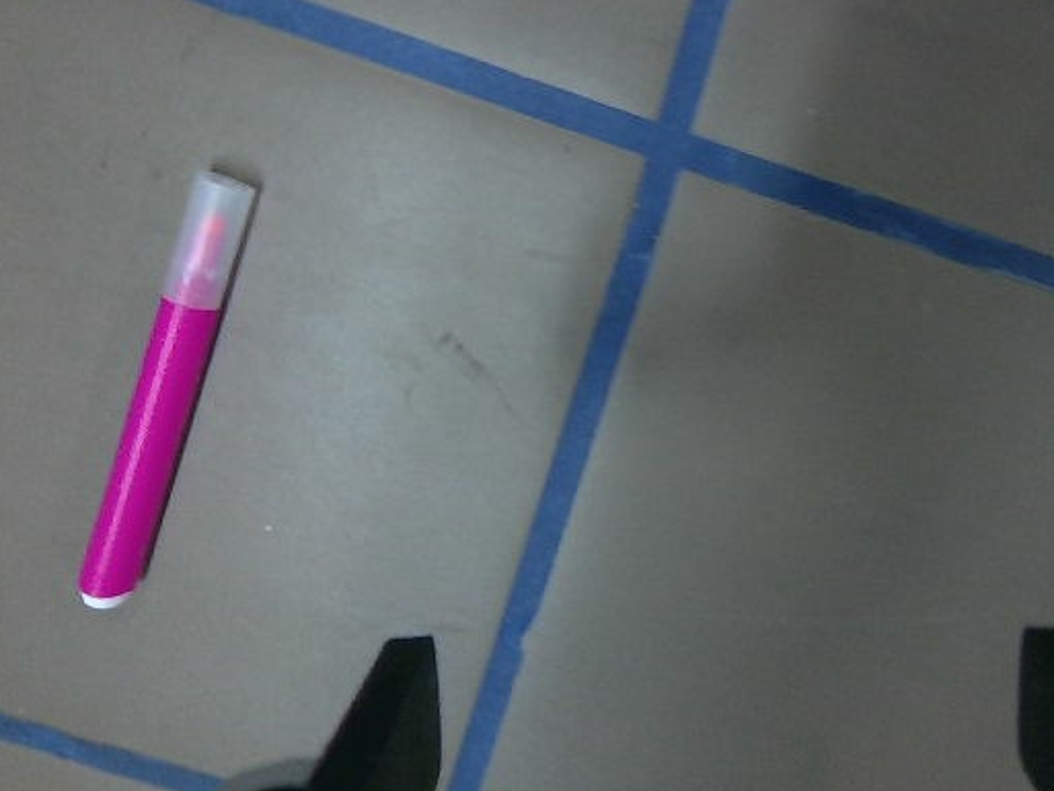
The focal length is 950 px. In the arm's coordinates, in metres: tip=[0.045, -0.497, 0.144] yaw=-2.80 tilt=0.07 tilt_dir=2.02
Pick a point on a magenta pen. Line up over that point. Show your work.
Magenta pen: pixel (206, 247)
Spot straight below the gripper: (688, 417)
Offset right in the picture ≈ -0.141 m
Offset up in the picture ≈ 0.055 m
Picture right, in the arm's axes = (cos(yaw), sin(yaw)) = (cos(-2.80), sin(-2.80)) = (-0.942, -0.335)
Picture up, in the arm's axes = (-sin(yaw), cos(yaw)) = (0.335, -0.942)
Move = offset right × picture right + offset up × picture up = -0.141 × (-0.942, -0.335) + 0.055 × (0.335, -0.942) = (0.151, -0.005) m
Target = tip + move = (0.045, -0.497) + (0.151, -0.005) = (0.196, -0.502) m
Length of the move = √(0.151² + (-0.005)²) = 0.151 m
Lined up before moving (within 0.02 m)? 0.151 ≥ 0.02, so no
